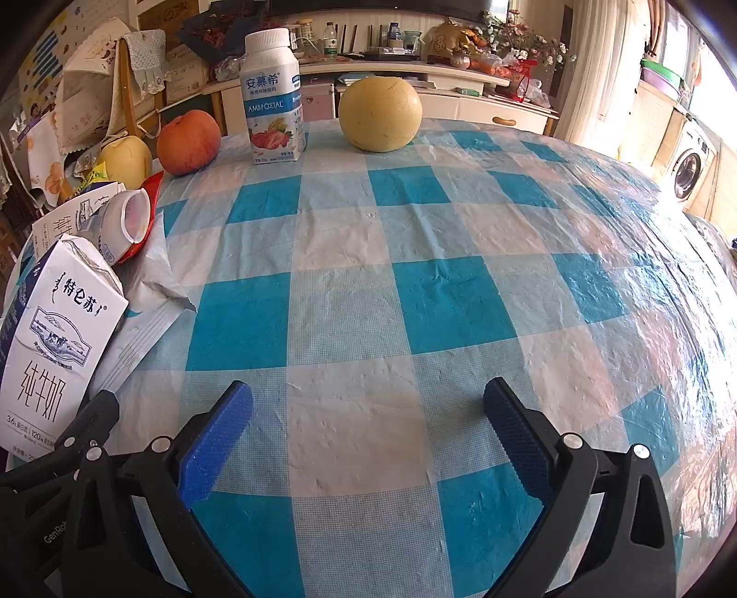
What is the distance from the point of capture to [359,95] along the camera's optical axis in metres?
0.204

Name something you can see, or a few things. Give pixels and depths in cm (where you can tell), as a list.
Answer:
- yellow apple (126, 158)
- checked blue-and-white tablecloth (414, 294): 14.5 cm
- washing machine (691, 169)
- red apple (189, 142): 21.2 cm
- leaning carton (55, 331)
- yoghurt drink bottle (273, 101): 18.8 cm

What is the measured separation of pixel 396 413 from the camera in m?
0.110

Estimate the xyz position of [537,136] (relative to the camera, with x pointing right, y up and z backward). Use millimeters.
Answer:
(260, 262, -328)

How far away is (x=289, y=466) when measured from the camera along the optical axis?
9.5 cm

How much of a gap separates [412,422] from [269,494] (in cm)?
6.5

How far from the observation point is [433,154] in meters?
0.247

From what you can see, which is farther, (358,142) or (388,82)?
(358,142)

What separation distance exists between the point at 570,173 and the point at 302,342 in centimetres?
35.5

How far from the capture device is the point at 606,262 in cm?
16.5

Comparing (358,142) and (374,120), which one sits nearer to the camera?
(374,120)

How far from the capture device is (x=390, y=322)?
136 millimetres

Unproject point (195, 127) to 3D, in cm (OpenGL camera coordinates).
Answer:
(-18.2, 18.4, -20.9)

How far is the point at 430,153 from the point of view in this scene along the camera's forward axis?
24.8 cm

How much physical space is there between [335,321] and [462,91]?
1.428 metres

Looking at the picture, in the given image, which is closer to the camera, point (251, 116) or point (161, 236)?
point (161, 236)

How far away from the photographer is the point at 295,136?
224 millimetres

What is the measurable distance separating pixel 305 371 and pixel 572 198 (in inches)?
11.36
